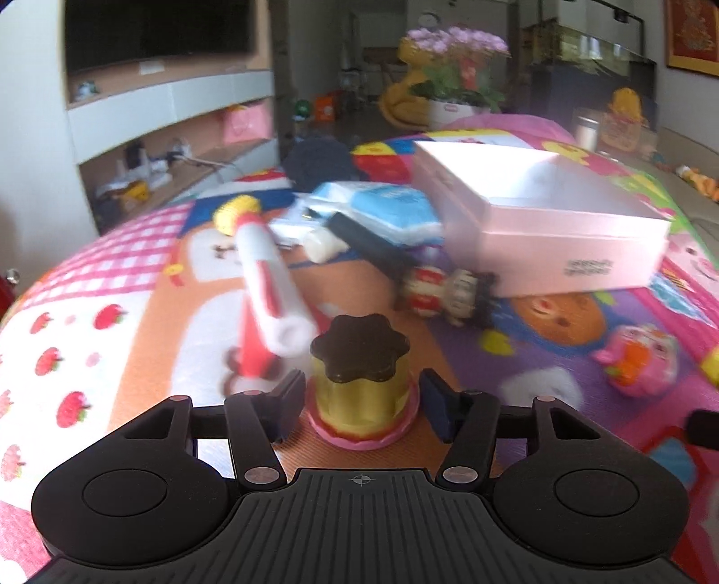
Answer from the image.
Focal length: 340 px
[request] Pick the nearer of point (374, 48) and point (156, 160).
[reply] Point (156, 160) is closest.
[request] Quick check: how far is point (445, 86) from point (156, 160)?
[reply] Roughly 146.3 centimetres in a straight line.
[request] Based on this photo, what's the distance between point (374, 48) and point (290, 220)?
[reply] It's about 597.9 centimetres.
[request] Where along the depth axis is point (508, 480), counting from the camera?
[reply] The camera is 5.5 centimetres from point (508, 480).
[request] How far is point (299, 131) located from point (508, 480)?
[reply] ~315.9 centimetres
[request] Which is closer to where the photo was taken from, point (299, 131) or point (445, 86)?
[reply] Point (445, 86), it seems.
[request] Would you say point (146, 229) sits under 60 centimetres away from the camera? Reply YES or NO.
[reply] YES
